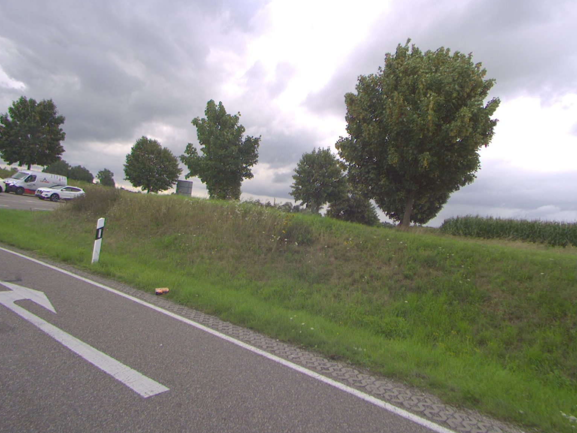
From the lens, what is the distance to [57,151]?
47907 millimetres

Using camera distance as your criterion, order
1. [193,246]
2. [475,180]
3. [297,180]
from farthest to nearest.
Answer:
[297,180] → [475,180] → [193,246]

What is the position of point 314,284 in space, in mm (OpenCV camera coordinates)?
(545, 1386, 7792)

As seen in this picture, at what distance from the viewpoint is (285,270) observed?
28.2ft

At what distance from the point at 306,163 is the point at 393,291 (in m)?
38.3

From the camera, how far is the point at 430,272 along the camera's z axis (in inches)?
282

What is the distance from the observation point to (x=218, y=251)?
10229mm

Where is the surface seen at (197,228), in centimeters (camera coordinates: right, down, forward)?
(-289, 37, 1179)

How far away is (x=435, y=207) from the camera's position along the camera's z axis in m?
37.2

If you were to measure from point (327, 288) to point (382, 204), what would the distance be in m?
31.8

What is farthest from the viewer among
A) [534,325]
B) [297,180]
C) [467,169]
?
[297,180]

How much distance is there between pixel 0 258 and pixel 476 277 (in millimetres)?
9444

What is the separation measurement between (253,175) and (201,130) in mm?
3848

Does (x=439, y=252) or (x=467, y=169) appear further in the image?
(x=467, y=169)

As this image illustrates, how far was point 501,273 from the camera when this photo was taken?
6596 mm

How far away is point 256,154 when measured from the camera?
23.2 meters

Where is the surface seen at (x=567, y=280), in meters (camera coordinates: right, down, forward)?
(4.61, 1.01, 6.00)

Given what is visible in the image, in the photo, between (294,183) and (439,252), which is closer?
(439,252)

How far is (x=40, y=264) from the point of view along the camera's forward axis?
7670 millimetres

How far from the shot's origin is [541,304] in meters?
5.78

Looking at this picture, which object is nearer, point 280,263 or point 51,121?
point 280,263

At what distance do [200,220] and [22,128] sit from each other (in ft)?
148

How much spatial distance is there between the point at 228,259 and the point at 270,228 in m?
1.57
